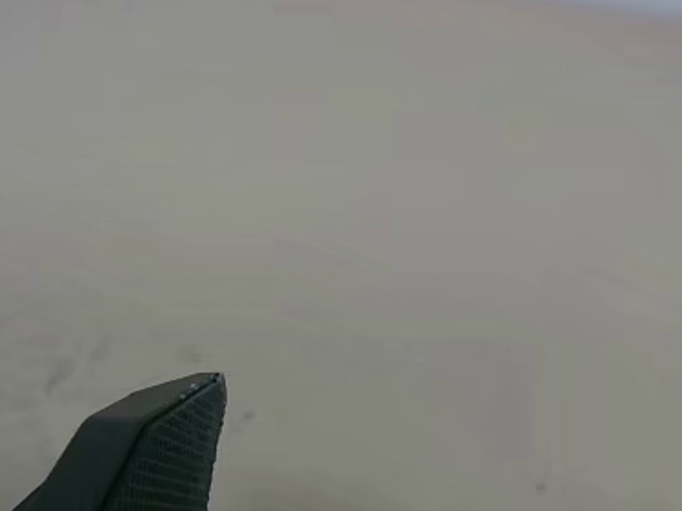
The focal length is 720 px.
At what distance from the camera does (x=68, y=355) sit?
179 millimetres

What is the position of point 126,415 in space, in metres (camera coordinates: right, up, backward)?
(-0.024, -0.018, -0.080)

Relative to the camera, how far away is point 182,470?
8.7 centimetres

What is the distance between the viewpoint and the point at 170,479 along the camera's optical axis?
0.082m

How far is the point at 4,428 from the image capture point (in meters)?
0.160

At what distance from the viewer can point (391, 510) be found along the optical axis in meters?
0.132

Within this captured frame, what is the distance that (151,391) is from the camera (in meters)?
0.091

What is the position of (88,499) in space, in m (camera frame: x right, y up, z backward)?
(-0.024, -0.023, -0.067)

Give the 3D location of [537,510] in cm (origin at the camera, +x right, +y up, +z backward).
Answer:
(3.8, -5.0, -13.5)

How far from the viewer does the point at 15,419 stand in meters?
0.162

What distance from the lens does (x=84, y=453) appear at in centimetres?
7.3

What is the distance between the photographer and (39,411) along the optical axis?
0.164m
